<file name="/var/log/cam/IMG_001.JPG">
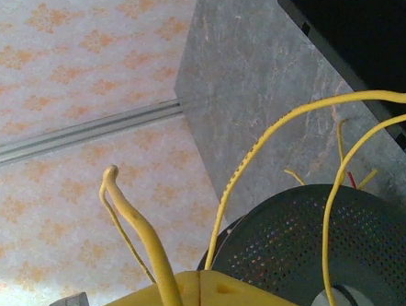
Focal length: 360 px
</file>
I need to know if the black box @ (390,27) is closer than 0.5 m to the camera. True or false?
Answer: true
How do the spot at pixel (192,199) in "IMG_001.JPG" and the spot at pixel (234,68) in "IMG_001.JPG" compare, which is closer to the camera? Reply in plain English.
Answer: The closer one is the spot at pixel (234,68) in "IMG_001.JPG".
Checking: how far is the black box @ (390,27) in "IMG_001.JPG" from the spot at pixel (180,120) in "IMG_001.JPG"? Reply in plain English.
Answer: Looks like 0.686 m.
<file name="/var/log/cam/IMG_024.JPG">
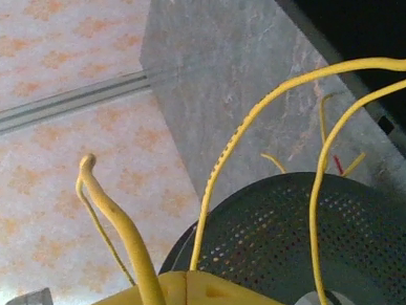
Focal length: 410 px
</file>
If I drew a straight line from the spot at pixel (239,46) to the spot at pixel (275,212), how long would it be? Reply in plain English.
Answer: My estimate is 0.222 m.
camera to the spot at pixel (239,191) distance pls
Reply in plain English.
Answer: Somewhere near 0.256 m.
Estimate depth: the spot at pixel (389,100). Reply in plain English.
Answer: It's roughly 0.174 m from the lens.
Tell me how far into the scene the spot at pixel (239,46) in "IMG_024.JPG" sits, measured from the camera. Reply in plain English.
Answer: That's 0.422 m.
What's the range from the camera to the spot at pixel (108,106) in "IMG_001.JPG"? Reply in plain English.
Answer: The spot at pixel (108,106) in "IMG_001.JPG" sits about 0.776 m away.
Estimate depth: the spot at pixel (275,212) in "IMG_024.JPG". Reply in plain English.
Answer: It's 0.254 m away.
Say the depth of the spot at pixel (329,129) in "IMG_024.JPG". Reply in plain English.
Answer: Estimated at 0.338 m.
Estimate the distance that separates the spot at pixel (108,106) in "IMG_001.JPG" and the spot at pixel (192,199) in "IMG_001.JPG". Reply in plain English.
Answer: The distance is about 0.279 m.
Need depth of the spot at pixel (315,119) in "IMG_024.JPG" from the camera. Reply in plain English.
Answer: 0.350 m from the camera.
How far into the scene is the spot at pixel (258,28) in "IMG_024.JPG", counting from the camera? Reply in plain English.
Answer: The spot at pixel (258,28) in "IMG_024.JPG" sits about 0.379 m away.
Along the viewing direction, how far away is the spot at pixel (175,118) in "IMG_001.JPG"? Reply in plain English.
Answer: Maybe 0.882 m.
